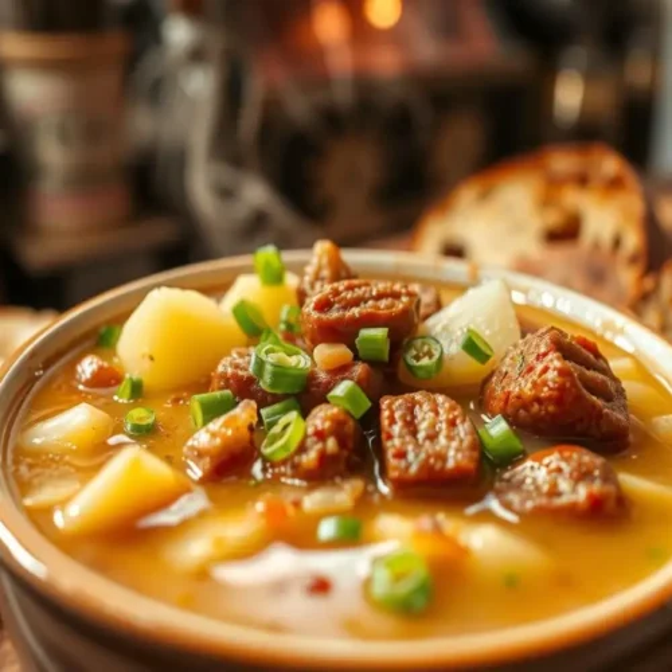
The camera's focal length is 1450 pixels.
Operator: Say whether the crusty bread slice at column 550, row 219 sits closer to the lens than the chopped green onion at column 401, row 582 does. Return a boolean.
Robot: False
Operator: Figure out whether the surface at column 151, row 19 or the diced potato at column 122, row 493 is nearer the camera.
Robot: diced potato at column 122, row 493
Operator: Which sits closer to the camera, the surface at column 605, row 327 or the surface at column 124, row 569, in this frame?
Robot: surface at column 124, row 569
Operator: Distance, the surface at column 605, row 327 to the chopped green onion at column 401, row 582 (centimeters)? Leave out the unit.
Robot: 11.9
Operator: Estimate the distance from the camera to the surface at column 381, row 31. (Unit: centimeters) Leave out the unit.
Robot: 75.9
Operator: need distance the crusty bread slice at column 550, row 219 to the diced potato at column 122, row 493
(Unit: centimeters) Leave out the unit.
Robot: 31.7
